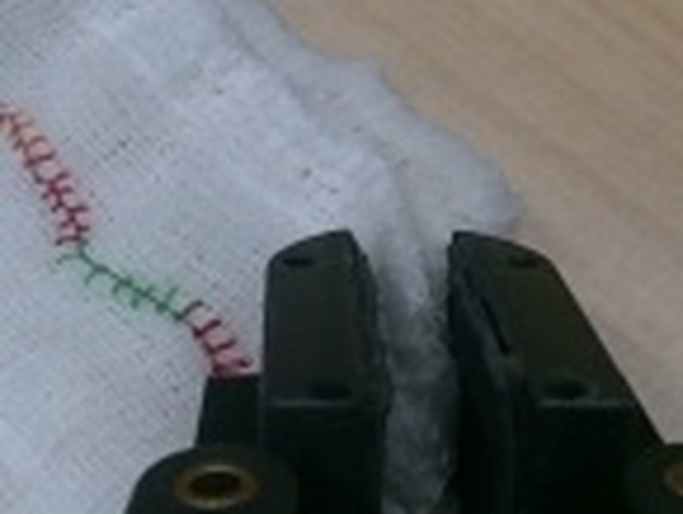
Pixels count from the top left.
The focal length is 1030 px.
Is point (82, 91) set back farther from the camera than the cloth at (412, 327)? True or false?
true
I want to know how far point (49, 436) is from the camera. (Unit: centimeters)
approx. 9.5 cm
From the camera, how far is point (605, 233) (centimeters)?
approx. 12.7 cm
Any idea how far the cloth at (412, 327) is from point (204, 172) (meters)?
approx. 0.029 m
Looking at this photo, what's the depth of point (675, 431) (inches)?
approx. 4.6 in
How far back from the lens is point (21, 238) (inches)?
approx. 4.1 in
